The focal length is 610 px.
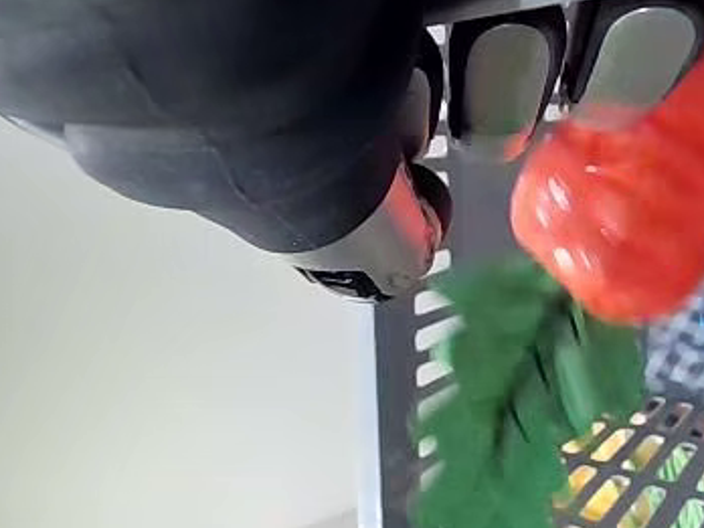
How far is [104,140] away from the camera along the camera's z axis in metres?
0.067

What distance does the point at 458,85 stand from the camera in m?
0.090

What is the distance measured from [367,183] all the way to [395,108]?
0.011m

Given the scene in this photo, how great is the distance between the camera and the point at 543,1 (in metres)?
0.073

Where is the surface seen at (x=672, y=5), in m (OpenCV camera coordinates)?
(0.042, -0.034, 0.076)

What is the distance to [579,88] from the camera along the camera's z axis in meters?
0.093

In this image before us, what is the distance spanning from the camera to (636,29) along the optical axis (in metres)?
0.079

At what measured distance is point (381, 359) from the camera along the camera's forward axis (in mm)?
247

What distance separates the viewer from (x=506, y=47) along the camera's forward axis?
8.2cm

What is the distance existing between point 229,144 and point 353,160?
0.017 metres

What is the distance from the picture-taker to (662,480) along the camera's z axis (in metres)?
0.282

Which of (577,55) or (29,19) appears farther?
(577,55)

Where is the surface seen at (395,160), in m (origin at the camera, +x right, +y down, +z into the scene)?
(0.006, -0.015, 0.086)

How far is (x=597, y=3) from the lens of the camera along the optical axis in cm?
8.0

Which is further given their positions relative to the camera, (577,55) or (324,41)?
(577,55)

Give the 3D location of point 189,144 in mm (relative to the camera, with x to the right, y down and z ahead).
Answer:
(-17, -13, 66)

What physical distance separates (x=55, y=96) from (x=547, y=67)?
6.2 centimetres

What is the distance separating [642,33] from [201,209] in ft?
0.209

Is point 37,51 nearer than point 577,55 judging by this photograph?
Yes
